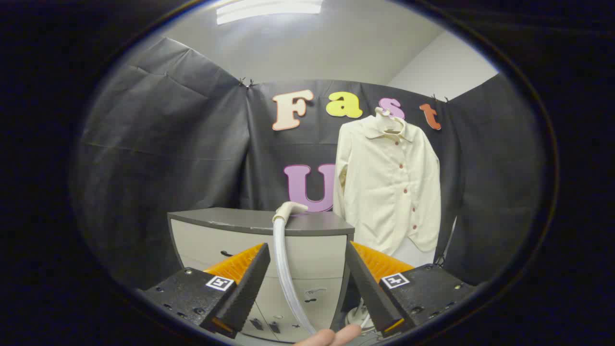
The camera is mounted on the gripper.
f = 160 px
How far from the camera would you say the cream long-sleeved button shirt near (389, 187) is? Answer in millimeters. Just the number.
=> 482
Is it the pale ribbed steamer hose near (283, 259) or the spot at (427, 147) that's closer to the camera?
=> pale ribbed steamer hose near (283, 259)
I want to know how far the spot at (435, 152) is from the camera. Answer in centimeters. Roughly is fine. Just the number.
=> 86
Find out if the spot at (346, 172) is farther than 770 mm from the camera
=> No
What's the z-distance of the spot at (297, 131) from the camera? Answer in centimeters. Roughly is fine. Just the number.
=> 87
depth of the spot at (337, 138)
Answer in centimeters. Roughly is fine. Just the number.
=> 87
